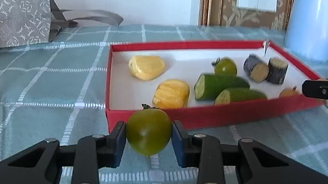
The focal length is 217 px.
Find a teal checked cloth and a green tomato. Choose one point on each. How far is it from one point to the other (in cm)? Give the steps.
Teal checked cloth: at (22, 89), depth ≈ 28.3 cm
Green tomato: at (148, 136), depth ≈ 13.6 cm
Offset across the image ≈ 19.0 cm
Depth offset = 28.3 - 13.6 = 14.7 cm
Straight-line distance = √(offset across the image² + depth offset²) = √(19.0² + 14.7²) = 24.0 cm
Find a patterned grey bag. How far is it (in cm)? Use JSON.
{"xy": [6, 20], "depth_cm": 41.7}
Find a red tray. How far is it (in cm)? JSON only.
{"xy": [218, 116], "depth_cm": 21.0}
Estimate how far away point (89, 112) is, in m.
0.246
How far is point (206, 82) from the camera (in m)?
0.249
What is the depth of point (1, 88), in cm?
28.3
